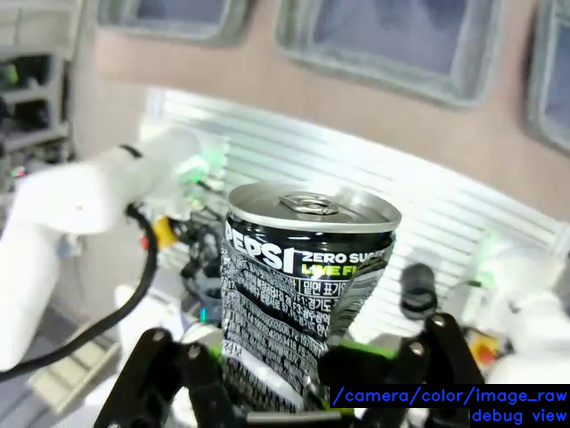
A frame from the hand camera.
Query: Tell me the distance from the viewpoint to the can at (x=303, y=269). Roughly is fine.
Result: 92 millimeters.
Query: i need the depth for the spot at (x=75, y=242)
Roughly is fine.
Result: 2171 millimeters.
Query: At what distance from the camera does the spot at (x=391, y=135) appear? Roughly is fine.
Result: 457 millimeters.
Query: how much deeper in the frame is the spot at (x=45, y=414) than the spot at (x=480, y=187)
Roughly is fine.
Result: 1452 millimeters.
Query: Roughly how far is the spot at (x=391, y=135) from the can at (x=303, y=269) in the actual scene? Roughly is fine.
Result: 421 millimeters.
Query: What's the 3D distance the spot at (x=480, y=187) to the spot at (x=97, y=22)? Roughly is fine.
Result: 801 millimeters.
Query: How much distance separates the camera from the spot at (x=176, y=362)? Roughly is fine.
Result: 111 millimeters.
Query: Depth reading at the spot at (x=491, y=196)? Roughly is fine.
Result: 564 millimeters.
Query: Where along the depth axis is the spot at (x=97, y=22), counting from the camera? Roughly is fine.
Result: 445 millimeters.
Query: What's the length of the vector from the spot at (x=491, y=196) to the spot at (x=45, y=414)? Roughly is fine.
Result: 3513 millimeters.
